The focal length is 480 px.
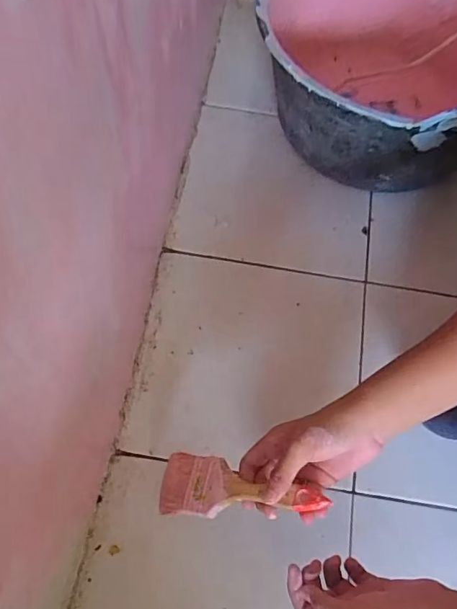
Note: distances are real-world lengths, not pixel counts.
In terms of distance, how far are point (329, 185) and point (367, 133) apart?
0.132 metres

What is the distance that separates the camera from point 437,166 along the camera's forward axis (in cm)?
74.2

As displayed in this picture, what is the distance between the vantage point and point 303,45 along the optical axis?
898 millimetres

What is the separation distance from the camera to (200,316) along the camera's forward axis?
662mm

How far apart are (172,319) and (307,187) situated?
31.6 cm

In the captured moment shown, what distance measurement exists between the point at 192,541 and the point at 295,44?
2.612ft

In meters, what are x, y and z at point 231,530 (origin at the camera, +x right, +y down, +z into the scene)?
(0.003, 0.257, 0.505)

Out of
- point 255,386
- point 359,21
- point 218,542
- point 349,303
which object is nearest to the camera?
point 218,542

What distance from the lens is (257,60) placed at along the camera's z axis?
98.1 centimetres

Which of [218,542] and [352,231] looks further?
[352,231]

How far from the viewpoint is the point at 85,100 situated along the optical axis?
0.407m

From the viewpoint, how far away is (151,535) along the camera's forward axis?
1.644ft

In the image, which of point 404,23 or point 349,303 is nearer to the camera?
point 349,303

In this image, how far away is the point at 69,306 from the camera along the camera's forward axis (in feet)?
1.299

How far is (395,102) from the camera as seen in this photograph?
2.998 ft

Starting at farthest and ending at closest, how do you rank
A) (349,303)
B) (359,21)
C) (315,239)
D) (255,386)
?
(359,21) > (315,239) > (349,303) > (255,386)

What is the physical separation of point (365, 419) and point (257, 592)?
240mm

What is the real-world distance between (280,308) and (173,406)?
8.04 inches

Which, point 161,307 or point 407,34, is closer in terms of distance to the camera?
point 161,307

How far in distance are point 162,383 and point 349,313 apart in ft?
0.890

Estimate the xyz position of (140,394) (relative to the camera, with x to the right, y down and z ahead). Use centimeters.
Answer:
(-11.2, 11.8, 59.3)

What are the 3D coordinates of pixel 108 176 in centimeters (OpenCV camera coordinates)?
(-10.6, -10.6, 45.1)

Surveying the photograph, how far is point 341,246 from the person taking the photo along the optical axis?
751mm
